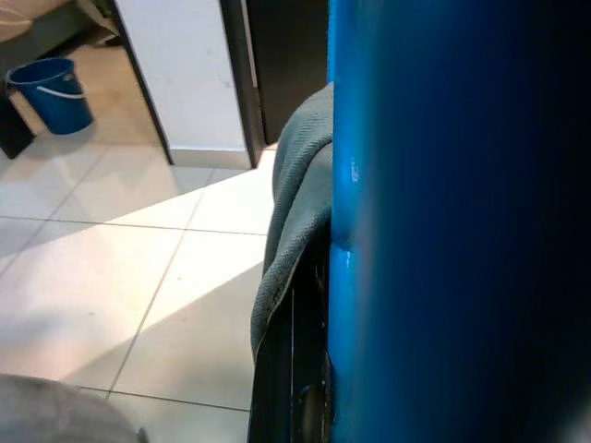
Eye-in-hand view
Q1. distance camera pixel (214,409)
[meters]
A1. 0.812 m

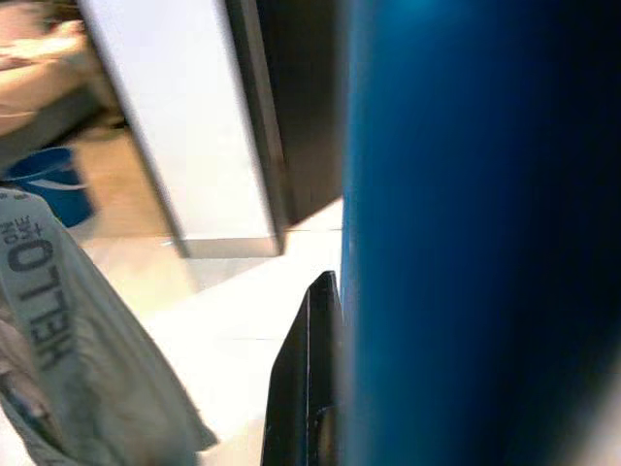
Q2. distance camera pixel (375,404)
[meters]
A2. 0.070 m

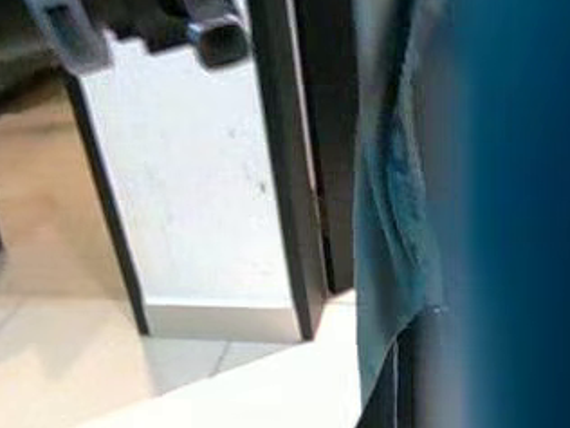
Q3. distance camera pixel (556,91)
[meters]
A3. 0.058 m

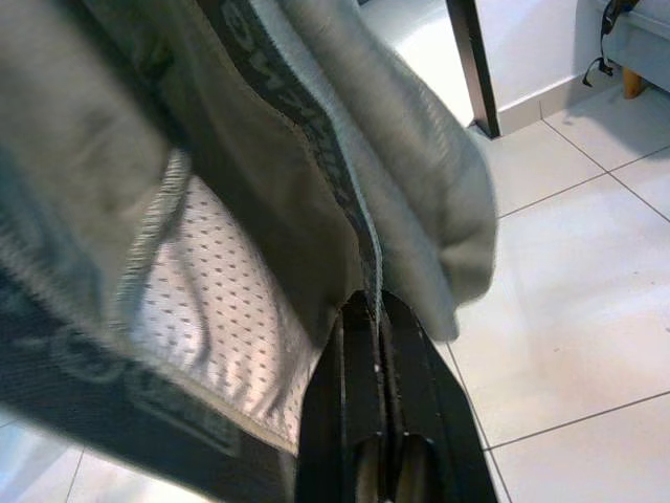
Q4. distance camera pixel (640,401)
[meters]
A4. 0.681 m

